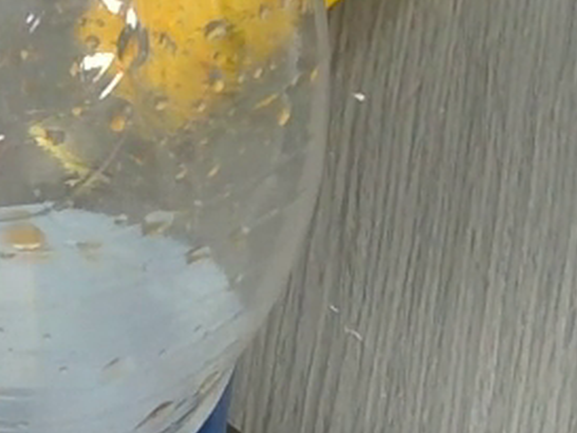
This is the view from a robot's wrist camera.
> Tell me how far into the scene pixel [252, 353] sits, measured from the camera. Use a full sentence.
The camera is separated from pixel [252, 353] by 295 mm.
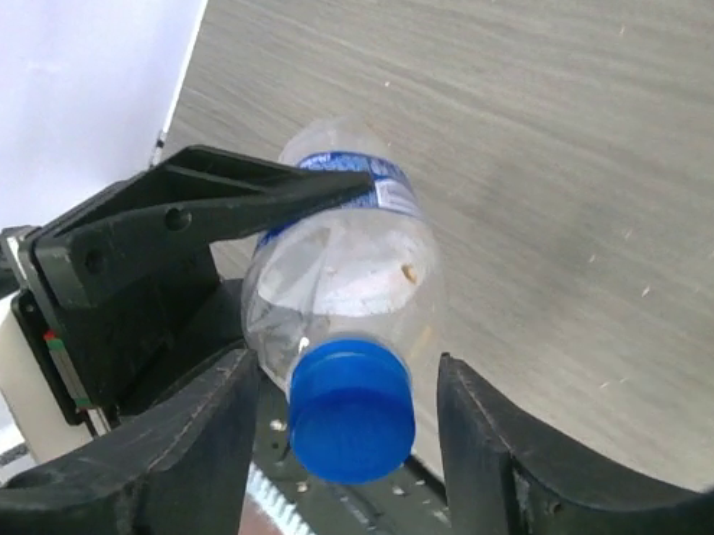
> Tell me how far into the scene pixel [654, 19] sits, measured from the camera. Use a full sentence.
The camera is separated from pixel [654, 19] by 341 mm.
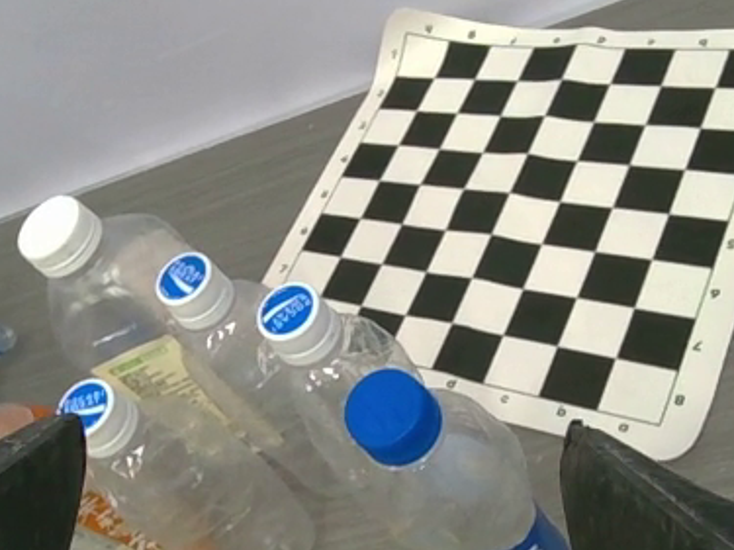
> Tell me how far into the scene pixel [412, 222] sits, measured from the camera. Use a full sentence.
The camera is separated from pixel [412, 222] by 638 mm.
